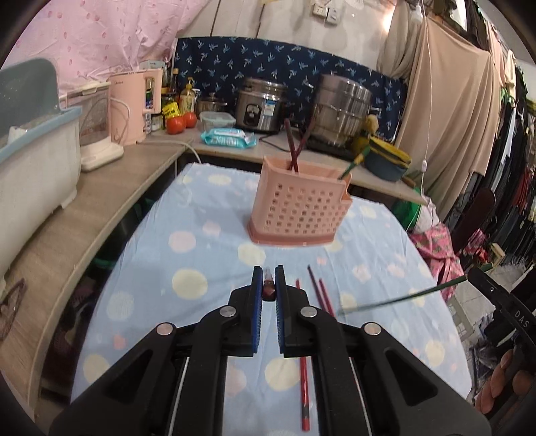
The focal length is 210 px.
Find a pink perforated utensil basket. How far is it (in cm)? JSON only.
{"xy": [304, 208], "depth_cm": 34.7}
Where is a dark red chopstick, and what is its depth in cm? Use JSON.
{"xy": [304, 385], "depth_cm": 18.9}
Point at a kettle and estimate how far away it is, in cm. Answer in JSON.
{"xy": [134, 91], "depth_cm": 43.4}
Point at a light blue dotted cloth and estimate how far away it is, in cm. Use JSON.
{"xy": [190, 252], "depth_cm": 31.9}
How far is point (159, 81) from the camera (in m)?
0.464
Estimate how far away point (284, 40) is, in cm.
90.5
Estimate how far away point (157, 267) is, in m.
0.279
